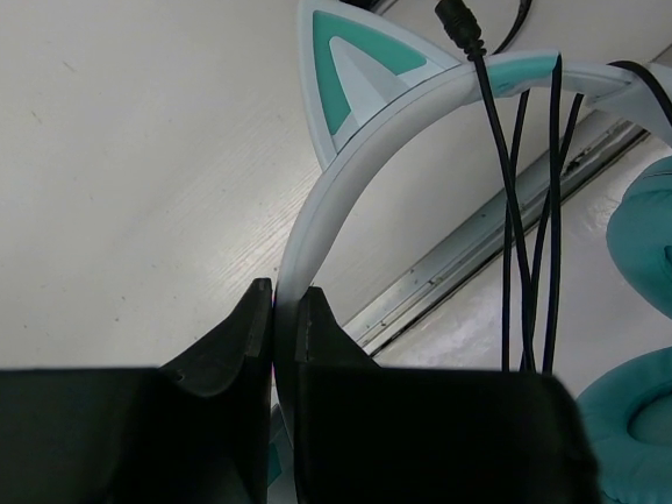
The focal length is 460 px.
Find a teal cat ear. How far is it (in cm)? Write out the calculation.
Position in the image: (360, 61)
Edges: (301, 0), (384, 106)
Span in the image = √((384 - 301)² + (106 - 0)²) = 135 px
Real span ≈ 4.0 cm
Distance from the camera = focal length · real span / span in the image = 460 · 4.0 / 135 = 13.6 cm
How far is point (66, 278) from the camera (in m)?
0.491
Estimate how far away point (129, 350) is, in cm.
48.9
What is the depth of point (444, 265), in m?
0.419
